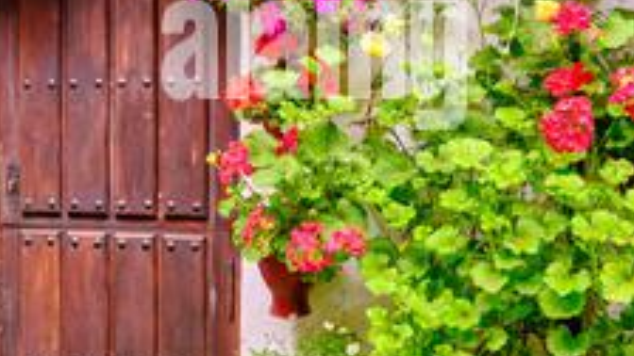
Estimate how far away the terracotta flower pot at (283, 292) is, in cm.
294.7
